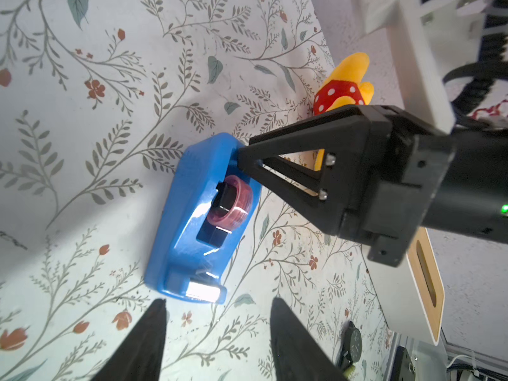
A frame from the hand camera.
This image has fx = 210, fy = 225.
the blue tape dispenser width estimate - 6.3 centimeters.
